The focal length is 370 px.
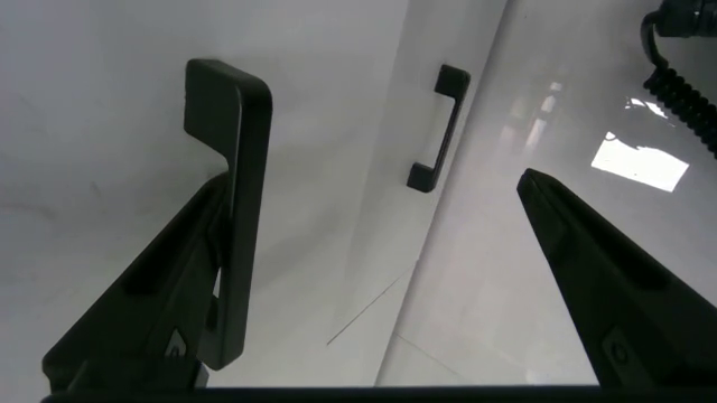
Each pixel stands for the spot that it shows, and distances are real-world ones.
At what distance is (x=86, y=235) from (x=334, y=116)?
119 mm

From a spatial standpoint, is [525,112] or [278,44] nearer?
[278,44]

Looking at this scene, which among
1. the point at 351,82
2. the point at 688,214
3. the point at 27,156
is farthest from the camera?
the point at 688,214

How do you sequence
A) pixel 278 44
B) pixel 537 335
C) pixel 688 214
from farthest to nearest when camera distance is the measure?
pixel 537 335 > pixel 688 214 > pixel 278 44

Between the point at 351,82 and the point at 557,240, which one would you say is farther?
the point at 351,82

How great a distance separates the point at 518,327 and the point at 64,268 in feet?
1.778

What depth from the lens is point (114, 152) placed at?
0.342 ft

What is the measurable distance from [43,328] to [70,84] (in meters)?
0.073

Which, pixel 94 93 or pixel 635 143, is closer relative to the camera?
pixel 94 93

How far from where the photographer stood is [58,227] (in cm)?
10.1

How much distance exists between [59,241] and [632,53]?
1.595ft

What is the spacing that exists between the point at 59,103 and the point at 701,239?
1.742ft

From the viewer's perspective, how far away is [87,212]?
0.105 m

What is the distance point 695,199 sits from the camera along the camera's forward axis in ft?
1.245

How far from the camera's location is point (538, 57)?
1.374 feet

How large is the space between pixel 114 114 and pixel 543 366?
1.925 ft

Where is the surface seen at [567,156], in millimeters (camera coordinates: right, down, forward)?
(247, -60, 431)

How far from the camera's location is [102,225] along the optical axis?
0.110 meters

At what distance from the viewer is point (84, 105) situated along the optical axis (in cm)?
9.4

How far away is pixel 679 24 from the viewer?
0.228 metres

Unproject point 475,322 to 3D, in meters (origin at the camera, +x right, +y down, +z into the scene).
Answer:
(0.179, 0.176, 0.555)

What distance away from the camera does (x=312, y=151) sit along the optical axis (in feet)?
0.606

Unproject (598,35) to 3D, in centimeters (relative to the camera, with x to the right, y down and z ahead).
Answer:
(25.5, -18.2, 38.5)
